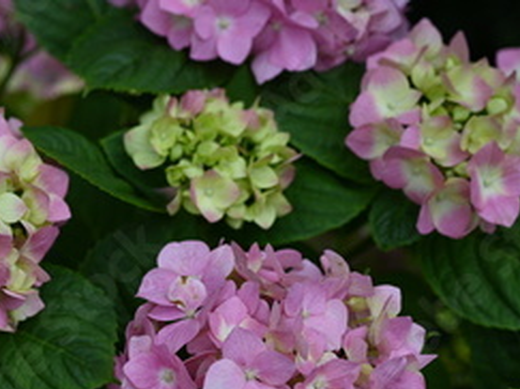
Would you say the green hydrangea flower head at column 217, row 157 sits under 39cm away from the camera?
A) Yes
B) No
B
ok so the surface at column 270, row 353 and the surface at column 461, row 268, which one is further away from the camera in this shot
A) the surface at column 270, row 353
B) the surface at column 461, row 268
B
How much is the distance from the green hydrangea flower head at column 217, row 157 to the surface at column 270, row 353?
A) 14.5cm
B) 37.5cm
C) 23.3cm
D) 9.0cm
A
From the camera, how far is the surface at column 144, row 372?
A) 762.7cm
B) 368.0cm
C) 85.7cm
D) 177.6cm
C
Distance of the surface at column 191, row 195 from the lens?
A) 190.3cm
B) 93.4cm
C) 387.8cm
D) 790.4cm
B
